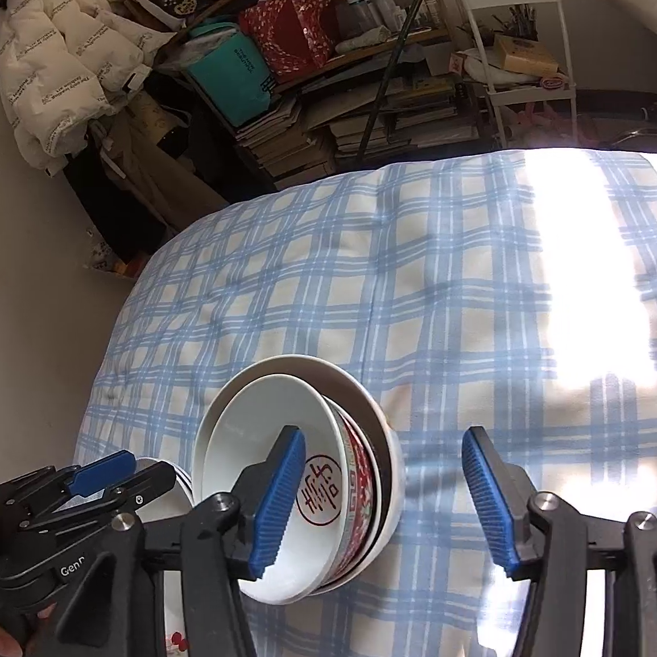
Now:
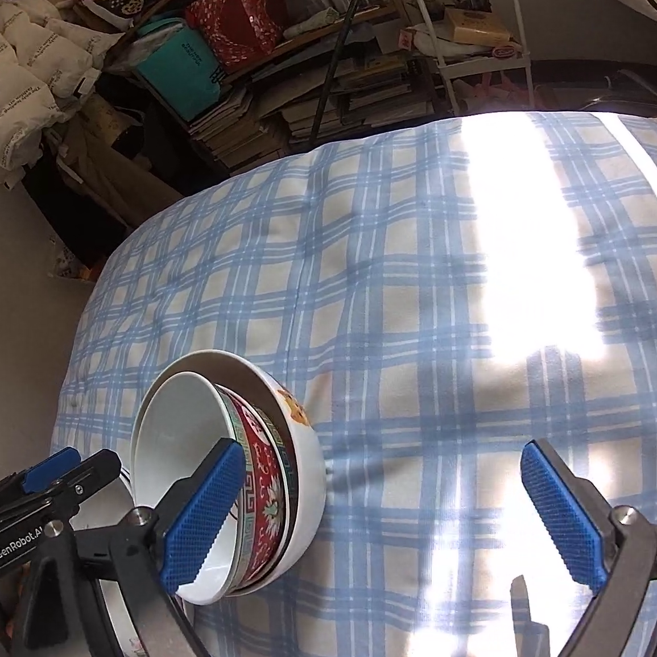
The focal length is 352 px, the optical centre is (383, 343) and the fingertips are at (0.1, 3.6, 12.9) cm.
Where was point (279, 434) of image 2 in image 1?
[370, 438]
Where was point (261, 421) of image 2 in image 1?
[355, 424]
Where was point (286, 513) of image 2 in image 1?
[377, 514]
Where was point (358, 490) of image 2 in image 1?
[429, 496]
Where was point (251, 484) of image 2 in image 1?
[354, 484]
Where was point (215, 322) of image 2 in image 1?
[285, 329]
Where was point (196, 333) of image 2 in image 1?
[263, 337]
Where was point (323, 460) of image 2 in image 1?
[404, 466]
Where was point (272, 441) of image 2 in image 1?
[366, 444]
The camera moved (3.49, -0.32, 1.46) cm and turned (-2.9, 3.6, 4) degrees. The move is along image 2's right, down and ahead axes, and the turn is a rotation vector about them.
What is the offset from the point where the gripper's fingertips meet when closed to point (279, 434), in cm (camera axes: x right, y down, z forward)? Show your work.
In image 1: (370, 438)
Lens distortion: too large to triangulate
Estimated depth ~ 15.6 cm
Right of the camera ~ -4.9 cm
Down from the camera ~ 4.2 cm
Offset = (right, down, depth) - fingertips = (-4.9, 4.2, 15.6) - (0.1, 3.6, 12.9) = (-5.0, 0.6, 2.7) cm
Would the fingertips close on that exact spot? no
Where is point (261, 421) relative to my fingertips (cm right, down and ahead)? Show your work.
In image 1: (355, 424)
Lens distortion: too large to triangulate
Estimated depth ~ 15.2 cm
Right of the camera ~ -5.6 cm
Down from the camera ~ 3.5 cm
Offset = (right, down, depth) - fingertips = (-5.6, 3.5, 15.2) - (0.1, 3.6, 12.9) = (-5.7, -0.1, 2.3) cm
Would the fingertips close on that exact spot? no
